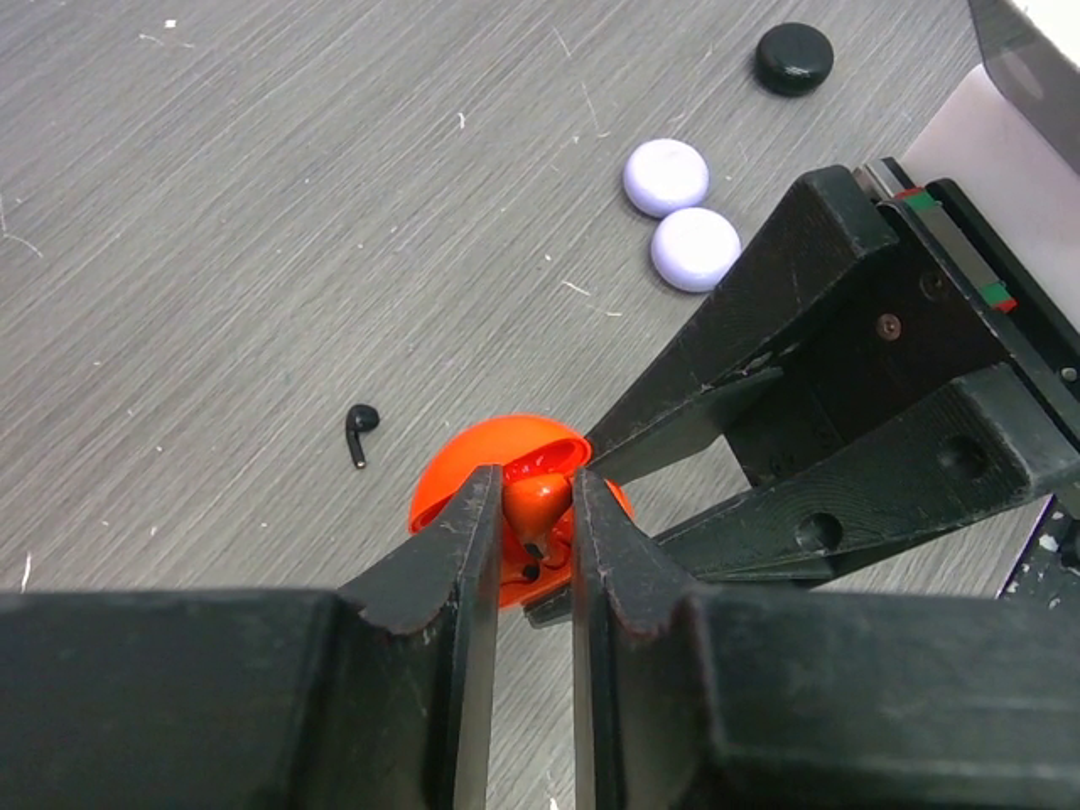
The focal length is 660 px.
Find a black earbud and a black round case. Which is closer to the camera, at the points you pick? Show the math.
Black earbud: at (358, 432), depth ≈ 33.7 cm
Black round case: at (793, 56), depth ≈ 40.9 cm
Depths: 33.7 < 40.9
Closer to the camera: black earbud
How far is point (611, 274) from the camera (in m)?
0.375
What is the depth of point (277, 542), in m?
0.321
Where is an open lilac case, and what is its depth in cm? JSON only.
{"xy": [684, 213], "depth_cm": 36.6}
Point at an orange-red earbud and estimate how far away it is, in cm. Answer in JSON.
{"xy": [540, 503], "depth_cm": 14.5}
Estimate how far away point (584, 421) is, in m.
0.345
